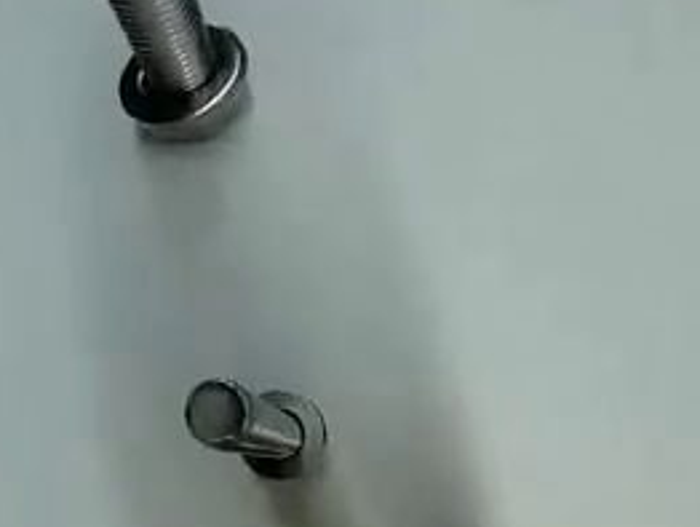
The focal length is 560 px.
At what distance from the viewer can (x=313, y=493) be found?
126 millimetres

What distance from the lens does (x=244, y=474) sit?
0.420ft

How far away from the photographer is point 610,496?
0.124 meters

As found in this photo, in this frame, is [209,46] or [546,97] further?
[546,97]

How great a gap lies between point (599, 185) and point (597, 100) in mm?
33

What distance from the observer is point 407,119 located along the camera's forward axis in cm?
16.1

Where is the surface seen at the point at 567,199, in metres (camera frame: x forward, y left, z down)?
(0.152, -0.062, -0.020)

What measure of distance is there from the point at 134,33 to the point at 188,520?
0.122m

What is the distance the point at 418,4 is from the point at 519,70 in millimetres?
42

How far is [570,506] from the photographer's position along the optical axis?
12.3cm

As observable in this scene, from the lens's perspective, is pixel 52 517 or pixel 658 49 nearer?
pixel 52 517

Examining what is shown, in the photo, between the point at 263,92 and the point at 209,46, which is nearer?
the point at 209,46

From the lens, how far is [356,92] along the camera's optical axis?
0.539 feet

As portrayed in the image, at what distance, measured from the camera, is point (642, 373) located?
0.134 meters

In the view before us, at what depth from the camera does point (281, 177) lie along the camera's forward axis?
155mm

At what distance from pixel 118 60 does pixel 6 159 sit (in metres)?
0.050

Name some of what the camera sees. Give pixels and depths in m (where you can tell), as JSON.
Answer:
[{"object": "short threaded stud", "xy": [239, 424]}, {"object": "white table", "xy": [661, 167], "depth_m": 0.156}, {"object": "larger threaded stud", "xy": [153, 14], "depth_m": 0.121}]

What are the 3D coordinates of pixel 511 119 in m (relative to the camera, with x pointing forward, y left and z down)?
(0.161, -0.048, -0.045)
